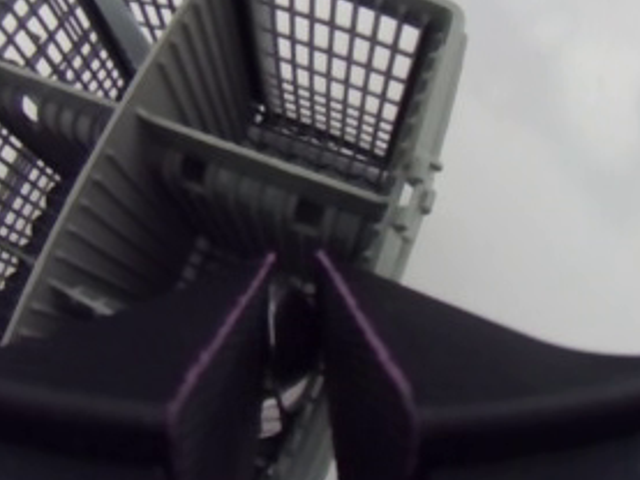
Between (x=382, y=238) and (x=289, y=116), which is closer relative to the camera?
(x=382, y=238)

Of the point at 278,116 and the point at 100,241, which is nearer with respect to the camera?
the point at 100,241

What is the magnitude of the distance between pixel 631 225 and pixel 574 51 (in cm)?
10.4

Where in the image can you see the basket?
(343, 75)

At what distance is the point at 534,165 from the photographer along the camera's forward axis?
24.5cm

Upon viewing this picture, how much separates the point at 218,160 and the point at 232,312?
8.1 centimetres

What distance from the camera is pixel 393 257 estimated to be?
0.12 metres

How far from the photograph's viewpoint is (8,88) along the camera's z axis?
146mm

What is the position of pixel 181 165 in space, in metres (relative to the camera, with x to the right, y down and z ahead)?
(-0.041, -0.021, 0.149)

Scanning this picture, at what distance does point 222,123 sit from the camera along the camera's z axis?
0.641ft

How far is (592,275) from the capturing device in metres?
0.23

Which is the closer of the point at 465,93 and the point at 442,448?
the point at 442,448

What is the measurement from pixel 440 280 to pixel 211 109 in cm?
12.4

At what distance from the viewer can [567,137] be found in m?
0.25

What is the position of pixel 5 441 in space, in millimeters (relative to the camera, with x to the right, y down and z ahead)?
(-29, 20, 41)

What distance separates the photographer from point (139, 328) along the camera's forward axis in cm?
6.3

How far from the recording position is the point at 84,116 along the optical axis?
14.6 cm

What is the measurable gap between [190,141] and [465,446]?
11.8 cm
